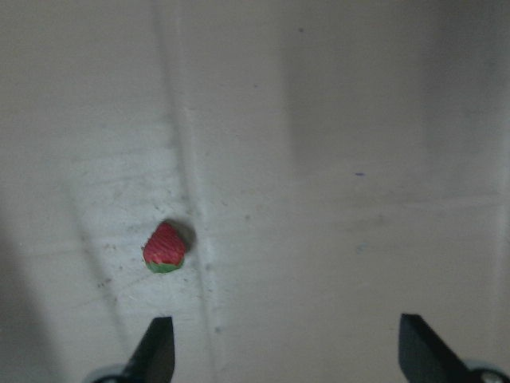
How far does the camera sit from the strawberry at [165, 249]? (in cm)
The camera is 27.9 centimeters from the strawberry at [165, 249].

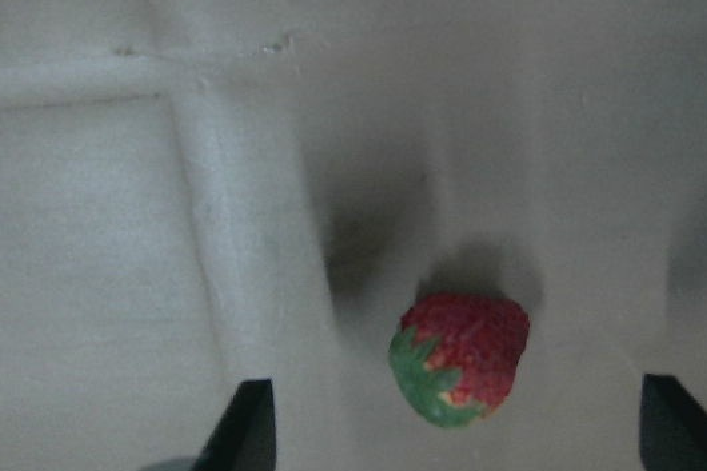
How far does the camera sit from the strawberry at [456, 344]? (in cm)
The camera is 14.7 centimeters from the strawberry at [456, 344].

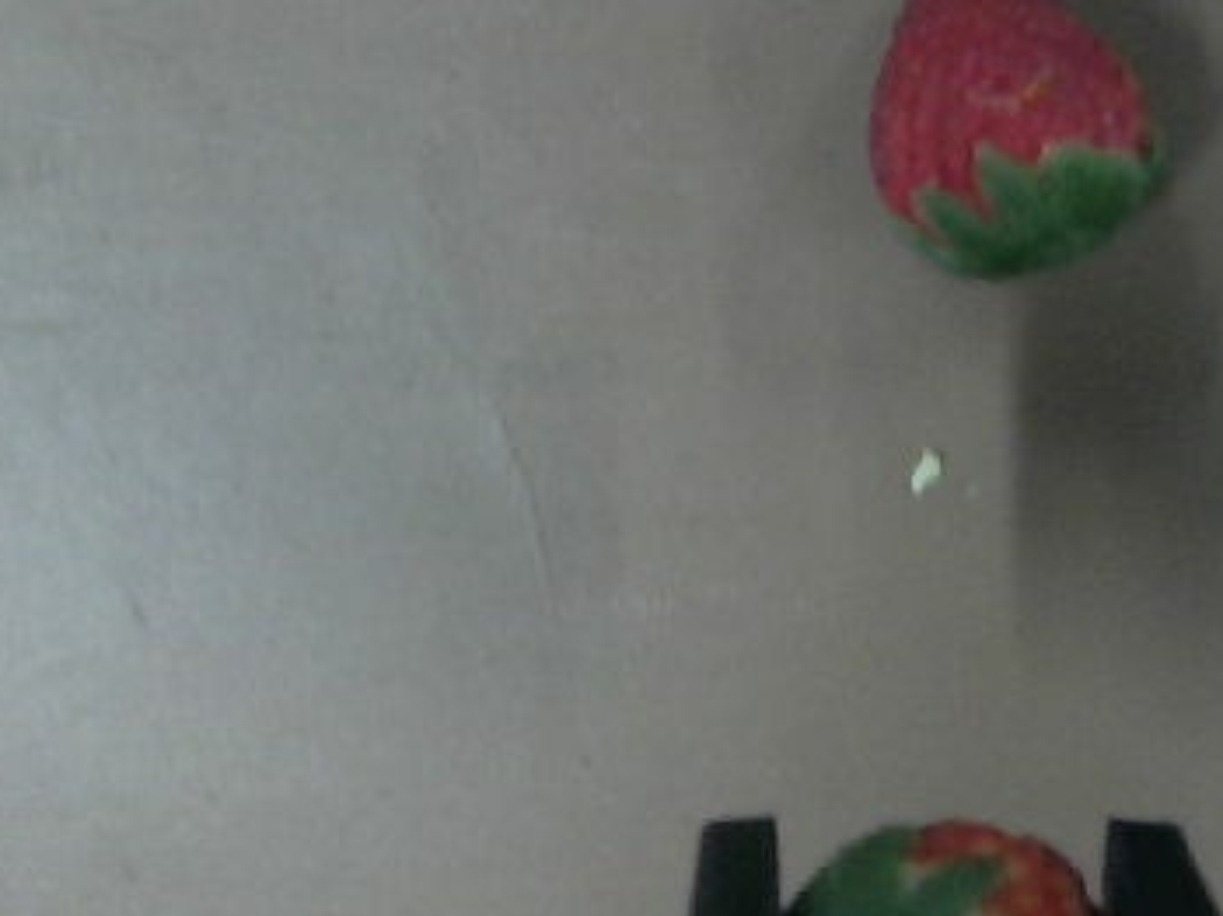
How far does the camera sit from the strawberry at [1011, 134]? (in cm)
The camera is 17.0 centimeters from the strawberry at [1011, 134].

